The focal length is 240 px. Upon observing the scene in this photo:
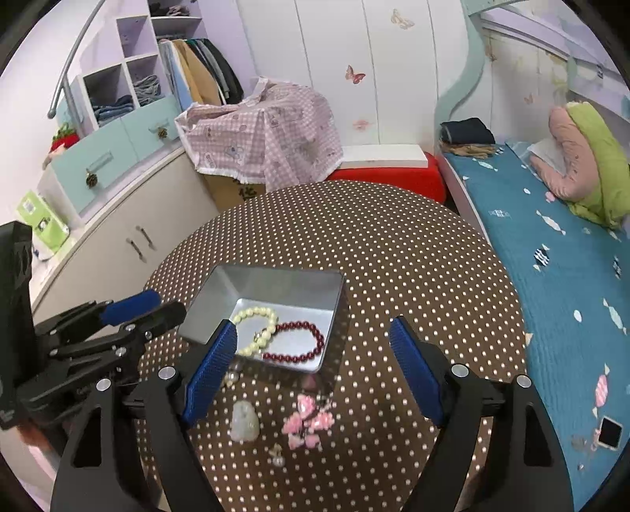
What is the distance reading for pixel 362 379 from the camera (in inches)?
8.12

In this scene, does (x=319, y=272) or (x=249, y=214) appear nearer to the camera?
(x=319, y=272)

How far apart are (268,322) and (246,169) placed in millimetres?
855

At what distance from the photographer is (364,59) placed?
3.537 ft

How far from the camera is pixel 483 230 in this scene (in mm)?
732

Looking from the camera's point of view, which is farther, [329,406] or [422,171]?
[422,171]

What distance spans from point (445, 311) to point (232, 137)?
99.3 cm

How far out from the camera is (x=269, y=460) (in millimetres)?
161

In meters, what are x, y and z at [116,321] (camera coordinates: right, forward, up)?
(-0.164, 0.153, -0.050)

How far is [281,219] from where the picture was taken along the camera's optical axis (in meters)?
0.42

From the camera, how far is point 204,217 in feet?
3.80

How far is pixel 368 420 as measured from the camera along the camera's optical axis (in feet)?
0.58

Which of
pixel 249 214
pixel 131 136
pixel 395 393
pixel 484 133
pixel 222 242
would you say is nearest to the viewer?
pixel 395 393

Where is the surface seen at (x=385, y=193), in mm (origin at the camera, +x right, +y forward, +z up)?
(138, 418, 125)

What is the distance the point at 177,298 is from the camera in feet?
1.09

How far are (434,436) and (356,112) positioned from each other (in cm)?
166.4

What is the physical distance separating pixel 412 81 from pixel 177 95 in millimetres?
1361

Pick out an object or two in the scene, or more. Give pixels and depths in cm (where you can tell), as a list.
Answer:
- cream bead bracelet (256, 328)
- dotted tabletop (394, 255): 30.8 cm
- red bead bracelet (298, 342)
- metal tin (219, 299): 26.6 cm
